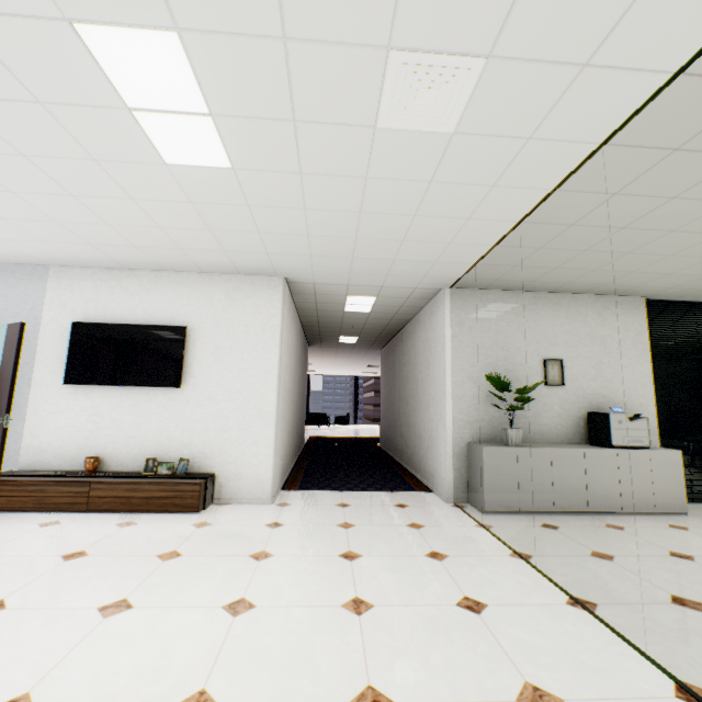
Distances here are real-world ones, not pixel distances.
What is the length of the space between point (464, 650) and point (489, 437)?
10.9 feet

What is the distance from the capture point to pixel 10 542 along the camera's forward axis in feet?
10.1

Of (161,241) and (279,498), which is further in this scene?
(279,498)

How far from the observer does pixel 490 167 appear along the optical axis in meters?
2.54

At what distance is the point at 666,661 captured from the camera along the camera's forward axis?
183cm

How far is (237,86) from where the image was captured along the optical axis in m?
1.94

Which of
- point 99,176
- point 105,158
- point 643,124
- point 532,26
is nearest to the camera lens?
point 532,26

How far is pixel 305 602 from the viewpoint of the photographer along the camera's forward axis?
228 cm

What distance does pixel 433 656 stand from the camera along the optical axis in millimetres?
1821

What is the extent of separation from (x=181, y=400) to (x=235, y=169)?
3079 mm

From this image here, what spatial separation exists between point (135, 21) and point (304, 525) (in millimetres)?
3977

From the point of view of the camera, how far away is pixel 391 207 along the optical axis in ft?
10.2

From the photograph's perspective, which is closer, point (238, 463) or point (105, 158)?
point (105, 158)

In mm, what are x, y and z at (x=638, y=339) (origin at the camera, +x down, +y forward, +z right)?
(-172, 5230, 4291)

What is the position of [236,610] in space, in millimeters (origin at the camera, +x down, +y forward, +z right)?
(1607, 2174, -710)

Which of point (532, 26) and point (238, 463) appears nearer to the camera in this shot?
point (532, 26)

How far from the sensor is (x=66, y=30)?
5.47 ft

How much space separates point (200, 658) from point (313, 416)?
1515 cm

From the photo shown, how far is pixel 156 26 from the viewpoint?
1.64 metres

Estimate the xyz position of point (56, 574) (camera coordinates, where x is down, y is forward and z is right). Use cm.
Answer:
(163, 256, -215)

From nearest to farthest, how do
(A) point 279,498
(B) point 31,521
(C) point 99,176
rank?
1. (C) point 99,176
2. (B) point 31,521
3. (A) point 279,498

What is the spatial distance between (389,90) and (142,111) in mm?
1493

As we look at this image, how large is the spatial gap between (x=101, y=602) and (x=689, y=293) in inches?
297
